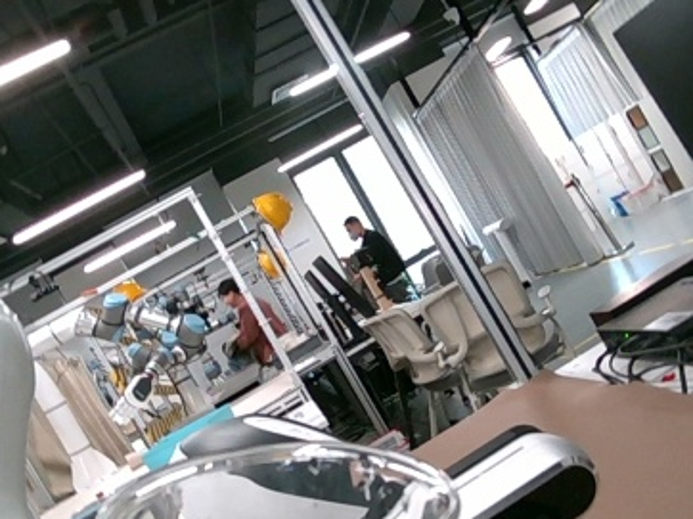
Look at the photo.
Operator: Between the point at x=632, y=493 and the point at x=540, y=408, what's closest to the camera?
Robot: point at x=632, y=493
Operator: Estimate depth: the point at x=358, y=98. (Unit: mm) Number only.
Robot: 1380
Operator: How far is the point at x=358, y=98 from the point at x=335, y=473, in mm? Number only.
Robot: 1285
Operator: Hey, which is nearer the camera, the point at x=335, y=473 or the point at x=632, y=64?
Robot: point at x=335, y=473
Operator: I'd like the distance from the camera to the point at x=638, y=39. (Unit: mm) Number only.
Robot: 1010
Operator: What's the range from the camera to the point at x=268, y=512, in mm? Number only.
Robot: 135
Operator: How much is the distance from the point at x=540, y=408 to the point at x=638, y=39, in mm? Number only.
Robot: 559
